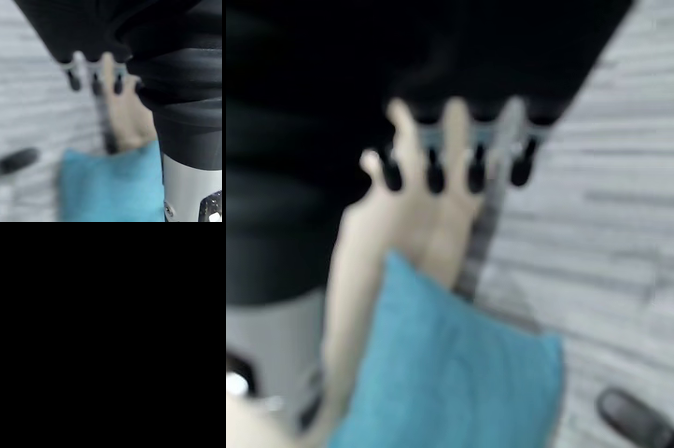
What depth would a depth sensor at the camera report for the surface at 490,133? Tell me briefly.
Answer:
Approximately 13.5 cm.
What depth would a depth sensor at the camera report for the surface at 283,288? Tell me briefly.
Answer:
Approximately 7.9 cm.
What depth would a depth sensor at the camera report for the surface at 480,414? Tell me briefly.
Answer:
Approximately 39.9 cm.
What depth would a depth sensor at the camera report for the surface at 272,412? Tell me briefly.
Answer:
Approximately 12.8 cm.
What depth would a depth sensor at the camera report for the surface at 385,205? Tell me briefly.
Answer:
Approximately 51.5 cm.
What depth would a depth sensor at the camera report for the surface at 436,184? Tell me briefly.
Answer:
Approximately 15.9 cm.
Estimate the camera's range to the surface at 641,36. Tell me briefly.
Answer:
73.7 cm or so.
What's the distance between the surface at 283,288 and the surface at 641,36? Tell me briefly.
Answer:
Just about 96.7 cm.
